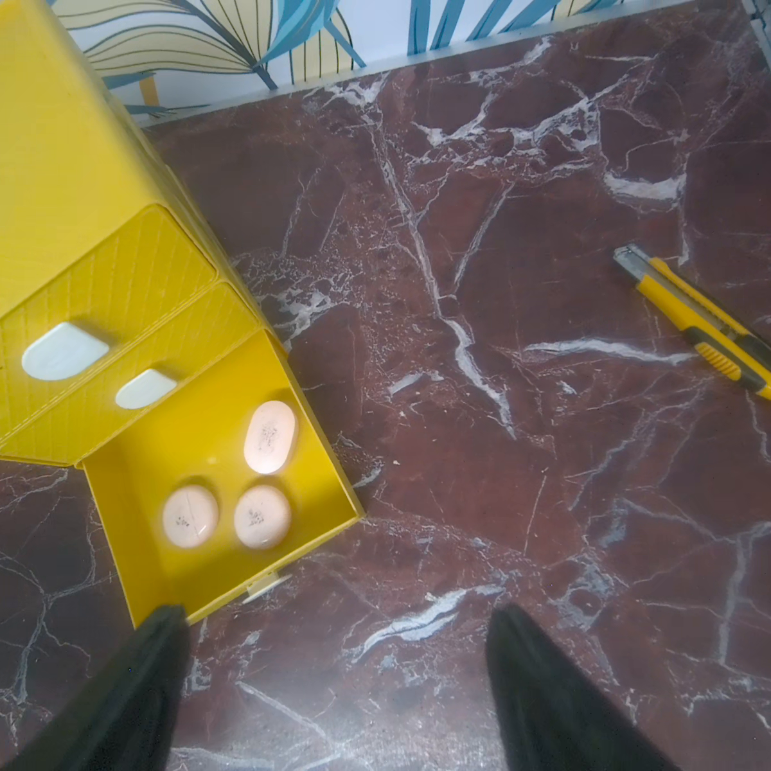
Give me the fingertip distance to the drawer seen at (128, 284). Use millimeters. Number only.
208
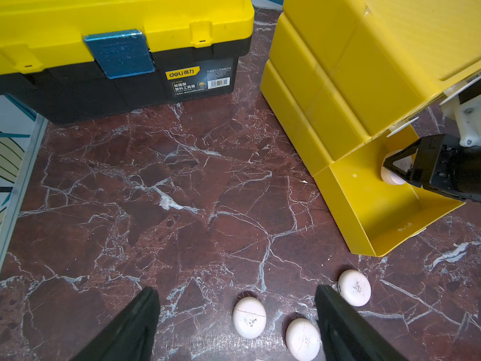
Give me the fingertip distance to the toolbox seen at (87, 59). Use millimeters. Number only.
302
